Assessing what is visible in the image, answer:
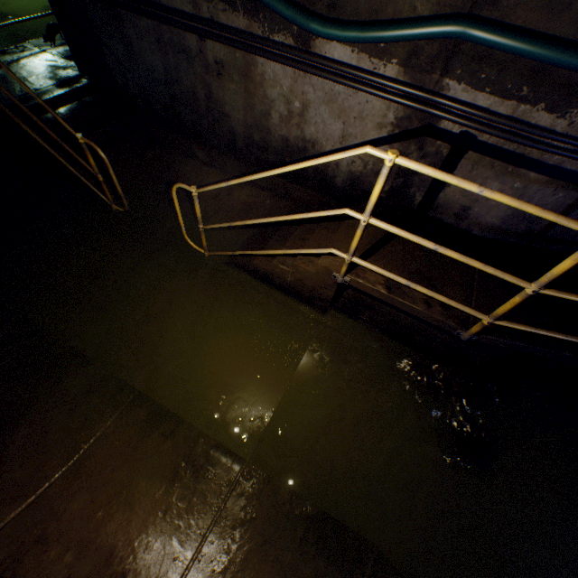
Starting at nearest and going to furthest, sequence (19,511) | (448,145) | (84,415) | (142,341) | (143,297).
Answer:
(19,511), (84,415), (448,145), (142,341), (143,297)

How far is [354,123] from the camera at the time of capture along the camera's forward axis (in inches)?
123

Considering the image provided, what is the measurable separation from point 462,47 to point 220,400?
12.4ft

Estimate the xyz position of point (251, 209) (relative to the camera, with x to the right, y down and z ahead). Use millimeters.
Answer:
(-541, -1154, 4172)

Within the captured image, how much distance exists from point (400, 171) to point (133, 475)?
12.9 ft

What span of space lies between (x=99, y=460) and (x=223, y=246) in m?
2.64

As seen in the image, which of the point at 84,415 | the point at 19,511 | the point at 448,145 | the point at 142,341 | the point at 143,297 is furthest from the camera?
the point at 143,297

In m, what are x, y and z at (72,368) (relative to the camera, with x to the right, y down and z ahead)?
(-2.15, 0.80, 2.88)

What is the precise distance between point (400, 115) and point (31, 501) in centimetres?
452

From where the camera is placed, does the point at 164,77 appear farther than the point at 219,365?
Yes

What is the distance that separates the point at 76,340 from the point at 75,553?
76.1 inches

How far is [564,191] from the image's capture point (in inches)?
109

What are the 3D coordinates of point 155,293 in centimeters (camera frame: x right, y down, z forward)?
(-166, 6, 360)

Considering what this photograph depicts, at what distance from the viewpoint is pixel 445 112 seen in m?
2.59

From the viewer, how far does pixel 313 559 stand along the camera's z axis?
2.26 meters

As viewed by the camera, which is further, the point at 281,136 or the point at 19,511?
the point at 281,136

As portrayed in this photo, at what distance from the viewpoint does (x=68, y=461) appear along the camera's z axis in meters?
2.40

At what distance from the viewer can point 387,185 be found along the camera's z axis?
3438mm

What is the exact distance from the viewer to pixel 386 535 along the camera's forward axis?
2510 millimetres

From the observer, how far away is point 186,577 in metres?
2.06

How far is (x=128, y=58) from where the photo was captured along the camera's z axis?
3895 mm

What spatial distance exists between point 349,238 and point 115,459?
2989 mm

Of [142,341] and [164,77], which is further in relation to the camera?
[164,77]
